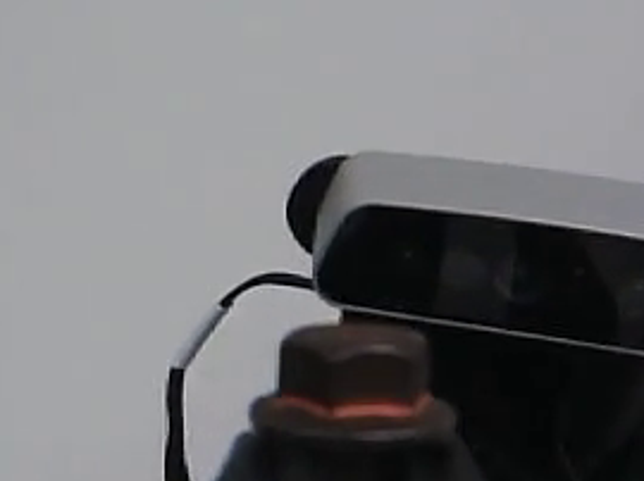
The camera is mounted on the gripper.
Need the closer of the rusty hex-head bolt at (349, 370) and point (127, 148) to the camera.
the rusty hex-head bolt at (349, 370)
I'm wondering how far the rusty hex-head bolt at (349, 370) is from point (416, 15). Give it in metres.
0.453 m
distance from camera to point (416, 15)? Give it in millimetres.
540 mm
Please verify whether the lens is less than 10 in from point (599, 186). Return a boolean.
true
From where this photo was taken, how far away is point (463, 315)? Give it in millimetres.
208 mm
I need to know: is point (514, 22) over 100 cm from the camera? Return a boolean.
false
